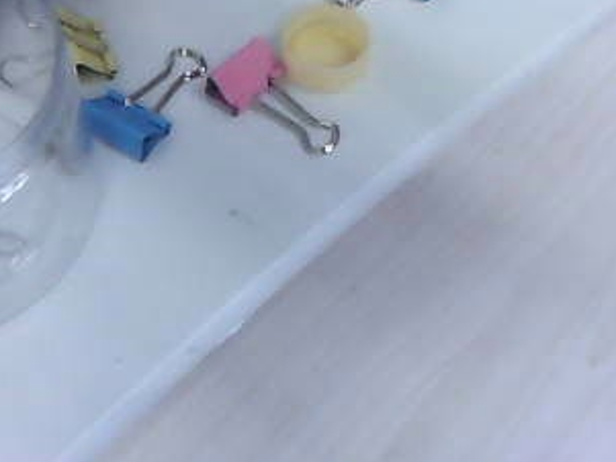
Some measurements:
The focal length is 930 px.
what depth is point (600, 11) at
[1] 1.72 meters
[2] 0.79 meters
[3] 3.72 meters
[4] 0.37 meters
[4]
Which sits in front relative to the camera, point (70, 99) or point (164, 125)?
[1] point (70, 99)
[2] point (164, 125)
[1]
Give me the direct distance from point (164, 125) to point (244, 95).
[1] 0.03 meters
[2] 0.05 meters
[1]
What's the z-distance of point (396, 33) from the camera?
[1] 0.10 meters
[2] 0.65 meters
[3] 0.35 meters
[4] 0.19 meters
[3]
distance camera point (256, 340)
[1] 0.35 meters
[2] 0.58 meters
[1]
